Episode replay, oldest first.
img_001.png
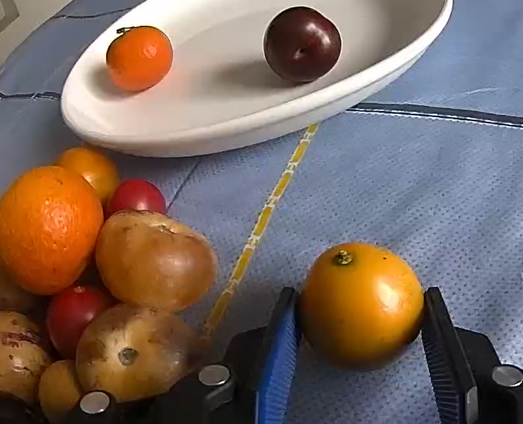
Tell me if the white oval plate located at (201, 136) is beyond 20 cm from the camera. No
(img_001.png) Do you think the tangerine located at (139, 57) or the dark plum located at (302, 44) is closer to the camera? The dark plum
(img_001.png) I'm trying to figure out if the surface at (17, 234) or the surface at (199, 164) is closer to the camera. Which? The surface at (17, 234)
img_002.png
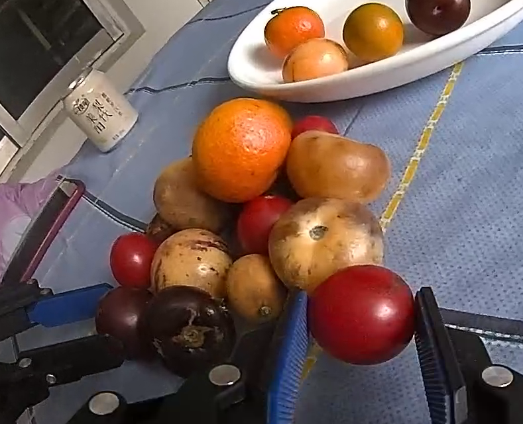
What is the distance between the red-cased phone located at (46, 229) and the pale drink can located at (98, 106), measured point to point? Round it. 15 cm
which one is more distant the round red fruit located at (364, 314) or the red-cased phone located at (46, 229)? The red-cased phone
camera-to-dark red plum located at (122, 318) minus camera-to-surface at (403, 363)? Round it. 6 cm
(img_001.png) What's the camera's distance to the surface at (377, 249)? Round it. 11 cm
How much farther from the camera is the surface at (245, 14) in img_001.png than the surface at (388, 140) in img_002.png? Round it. 10 cm
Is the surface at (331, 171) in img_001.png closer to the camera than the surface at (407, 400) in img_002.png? No
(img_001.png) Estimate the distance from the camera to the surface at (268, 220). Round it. 17 cm
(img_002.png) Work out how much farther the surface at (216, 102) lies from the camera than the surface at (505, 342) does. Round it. 26 cm
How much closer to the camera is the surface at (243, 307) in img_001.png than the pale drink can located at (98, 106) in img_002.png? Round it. 28 cm
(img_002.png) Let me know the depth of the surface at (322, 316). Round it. 12 cm
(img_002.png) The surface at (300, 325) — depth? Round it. 11 cm
